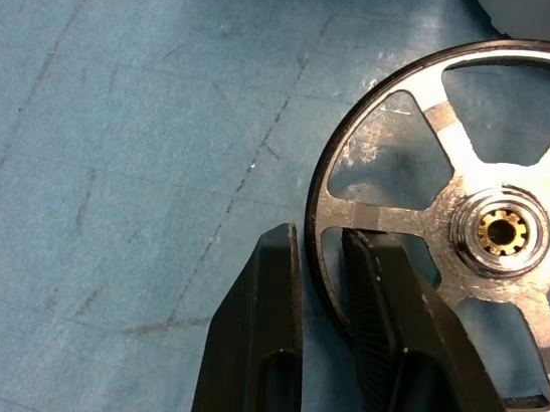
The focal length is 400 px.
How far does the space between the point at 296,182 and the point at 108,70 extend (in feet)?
0.26

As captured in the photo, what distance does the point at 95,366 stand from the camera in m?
0.12

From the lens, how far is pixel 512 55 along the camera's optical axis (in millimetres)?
91

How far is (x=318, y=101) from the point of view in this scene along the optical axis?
126 mm

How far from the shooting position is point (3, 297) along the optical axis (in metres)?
0.12

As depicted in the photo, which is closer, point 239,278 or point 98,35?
point 239,278

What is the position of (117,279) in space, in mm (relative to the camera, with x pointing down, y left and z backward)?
(22, 48, -120)

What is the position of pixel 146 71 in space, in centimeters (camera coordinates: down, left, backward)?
(-4.7, 4.5, -13.8)

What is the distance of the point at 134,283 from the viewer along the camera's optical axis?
0.392ft

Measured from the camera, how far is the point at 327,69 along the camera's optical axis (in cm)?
12.8

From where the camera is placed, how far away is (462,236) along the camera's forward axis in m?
0.09

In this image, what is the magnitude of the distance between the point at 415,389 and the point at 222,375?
3.0cm

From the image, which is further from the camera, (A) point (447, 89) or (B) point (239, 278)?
(A) point (447, 89)

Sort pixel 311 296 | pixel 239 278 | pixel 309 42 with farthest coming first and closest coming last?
1. pixel 309 42
2. pixel 311 296
3. pixel 239 278

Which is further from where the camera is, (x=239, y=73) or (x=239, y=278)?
(x=239, y=73)

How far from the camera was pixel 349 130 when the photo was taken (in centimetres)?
10.1

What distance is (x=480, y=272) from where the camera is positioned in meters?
0.09

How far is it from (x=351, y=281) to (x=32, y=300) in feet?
0.32

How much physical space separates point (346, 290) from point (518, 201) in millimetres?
47

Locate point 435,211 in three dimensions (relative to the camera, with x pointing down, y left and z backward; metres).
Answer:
(0.001, -0.038, -0.093)

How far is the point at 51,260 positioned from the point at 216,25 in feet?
0.32

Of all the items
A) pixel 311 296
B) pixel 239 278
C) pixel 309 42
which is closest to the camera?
pixel 239 278

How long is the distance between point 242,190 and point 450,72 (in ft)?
0.25
